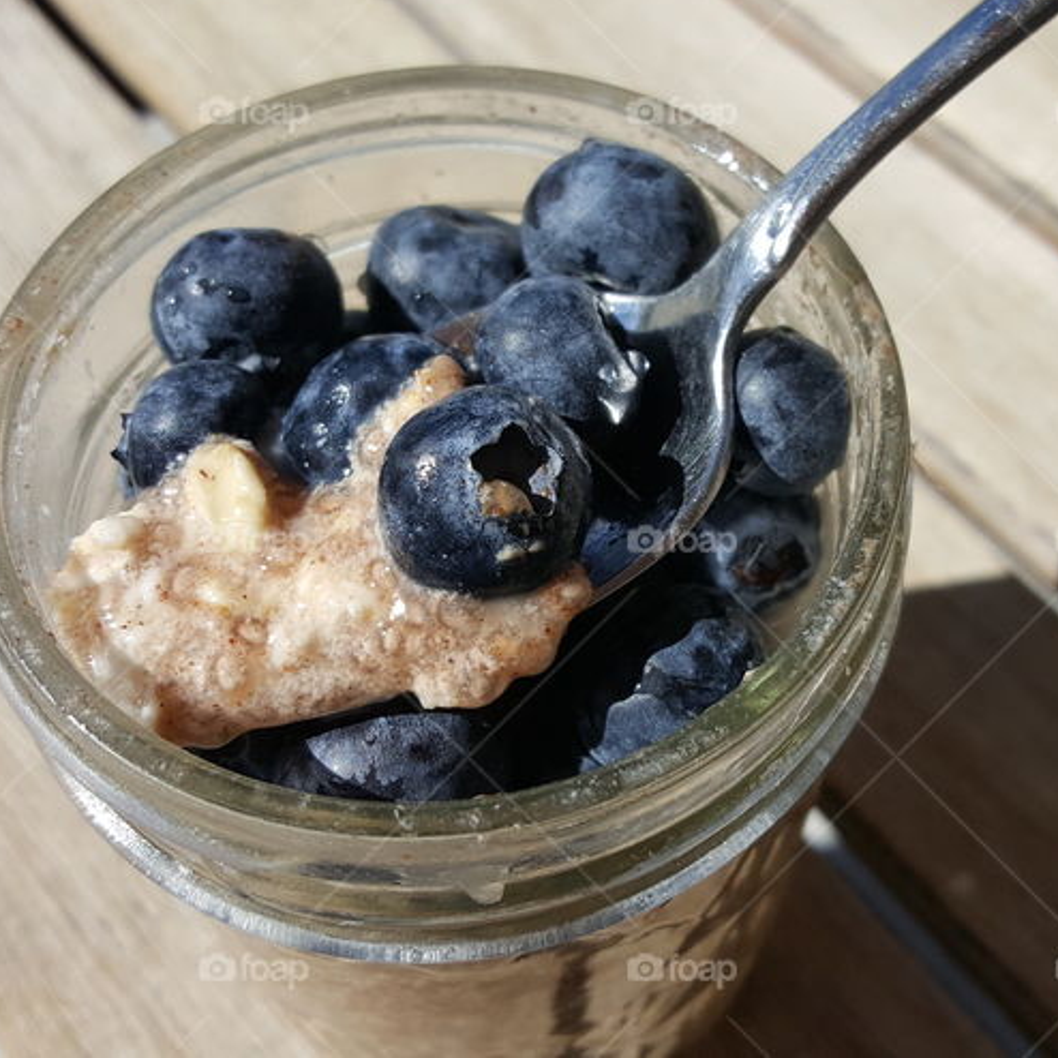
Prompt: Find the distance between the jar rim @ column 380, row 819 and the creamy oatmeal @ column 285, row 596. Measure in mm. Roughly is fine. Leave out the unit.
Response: 23

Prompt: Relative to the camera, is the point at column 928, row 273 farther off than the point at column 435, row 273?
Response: Yes

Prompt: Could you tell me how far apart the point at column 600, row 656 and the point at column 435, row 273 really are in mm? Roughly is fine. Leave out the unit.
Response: 39

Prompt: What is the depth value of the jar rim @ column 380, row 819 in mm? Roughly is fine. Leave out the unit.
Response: 176

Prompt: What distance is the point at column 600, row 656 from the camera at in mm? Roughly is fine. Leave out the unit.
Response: 200

